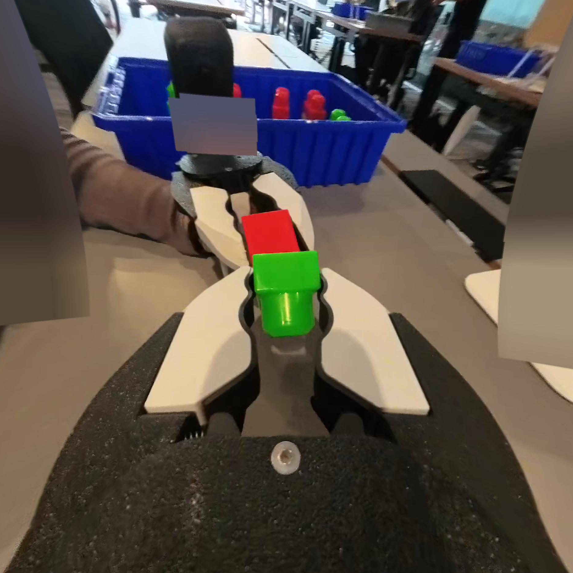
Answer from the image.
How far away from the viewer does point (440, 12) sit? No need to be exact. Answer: ~263 centimetres
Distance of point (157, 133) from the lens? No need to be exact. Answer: ~29 centimetres
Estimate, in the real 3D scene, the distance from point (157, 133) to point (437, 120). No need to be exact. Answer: ~251 centimetres
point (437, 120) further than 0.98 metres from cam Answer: yes
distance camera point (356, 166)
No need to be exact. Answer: ~42 centimetres
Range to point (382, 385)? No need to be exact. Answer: ~7 centimetres
